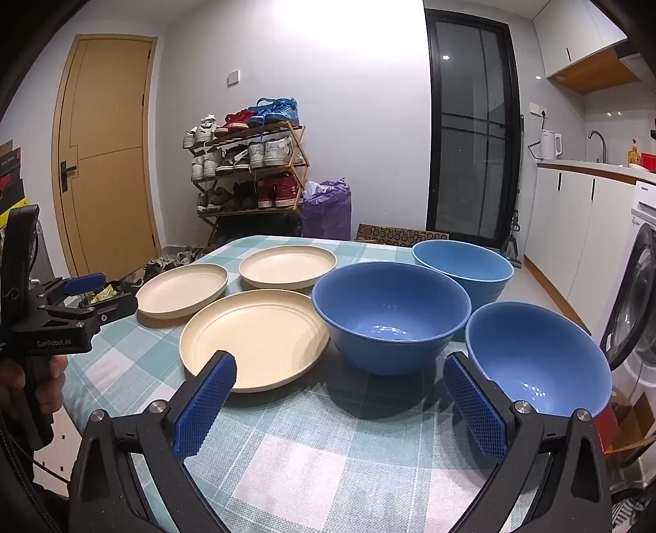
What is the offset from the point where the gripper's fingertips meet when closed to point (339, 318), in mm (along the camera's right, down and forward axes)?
(-1, 5, 173)

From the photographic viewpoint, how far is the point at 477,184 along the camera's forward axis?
1.648m

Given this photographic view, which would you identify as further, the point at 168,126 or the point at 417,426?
the point at 168,126

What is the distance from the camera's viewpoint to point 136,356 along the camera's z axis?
265mm

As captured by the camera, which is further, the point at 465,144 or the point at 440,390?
the point at 465,144

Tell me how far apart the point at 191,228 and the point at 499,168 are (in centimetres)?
252.4

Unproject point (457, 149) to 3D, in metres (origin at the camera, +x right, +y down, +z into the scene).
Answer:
(0.906, -1.025, 1.572)

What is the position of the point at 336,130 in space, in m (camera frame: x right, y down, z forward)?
(-0.015, -0.823, 1.168)

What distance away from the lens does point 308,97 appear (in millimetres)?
1113

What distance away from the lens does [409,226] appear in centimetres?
131.3

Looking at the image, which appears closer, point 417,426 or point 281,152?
point 417,426

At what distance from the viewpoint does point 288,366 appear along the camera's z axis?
0.268 metres

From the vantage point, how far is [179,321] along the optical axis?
13.73 inches

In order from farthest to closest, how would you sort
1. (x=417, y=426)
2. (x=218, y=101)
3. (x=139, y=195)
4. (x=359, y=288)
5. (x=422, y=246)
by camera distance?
(x=139, y=195)
(x=218, y=101)
(x=422, y=246)
(x=359, y=288)
(x=417, y=426)

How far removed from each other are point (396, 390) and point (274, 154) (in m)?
1.130

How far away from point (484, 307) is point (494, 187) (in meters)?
1.923

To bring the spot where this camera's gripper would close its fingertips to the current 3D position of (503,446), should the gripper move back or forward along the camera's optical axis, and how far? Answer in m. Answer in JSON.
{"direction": "back", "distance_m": 0.077}

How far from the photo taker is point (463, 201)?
174.8 centimetres

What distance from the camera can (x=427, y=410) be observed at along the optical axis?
0.714 feet

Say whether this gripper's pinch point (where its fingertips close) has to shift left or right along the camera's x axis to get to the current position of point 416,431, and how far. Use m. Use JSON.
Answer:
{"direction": "right", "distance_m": 0.071}

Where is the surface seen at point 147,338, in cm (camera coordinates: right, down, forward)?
(-29.7, 8.5, 30.1)

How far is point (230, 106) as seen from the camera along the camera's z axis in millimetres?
1235

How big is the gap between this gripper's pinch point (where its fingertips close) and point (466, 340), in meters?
0.120

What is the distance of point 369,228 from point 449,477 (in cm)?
126.9

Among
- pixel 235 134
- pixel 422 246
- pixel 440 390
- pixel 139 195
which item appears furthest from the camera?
pixel 139 195

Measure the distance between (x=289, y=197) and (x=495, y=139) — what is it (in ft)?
5.333

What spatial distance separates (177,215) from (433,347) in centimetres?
223.5
